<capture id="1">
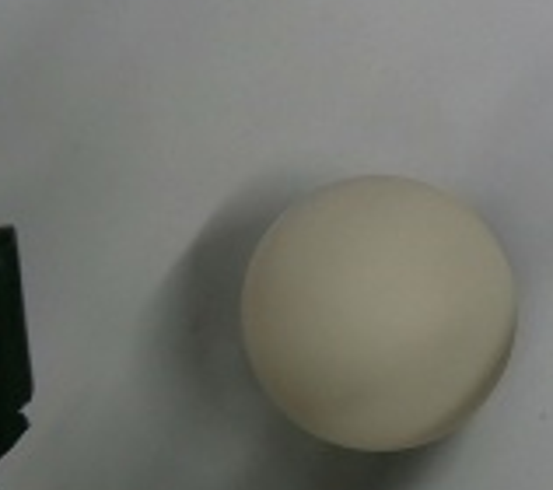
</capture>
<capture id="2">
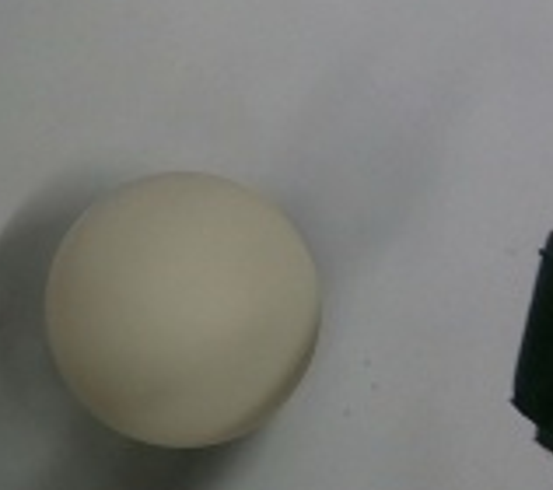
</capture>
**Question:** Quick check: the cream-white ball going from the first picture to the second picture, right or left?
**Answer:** Left.

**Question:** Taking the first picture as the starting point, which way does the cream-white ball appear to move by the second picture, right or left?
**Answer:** Left.

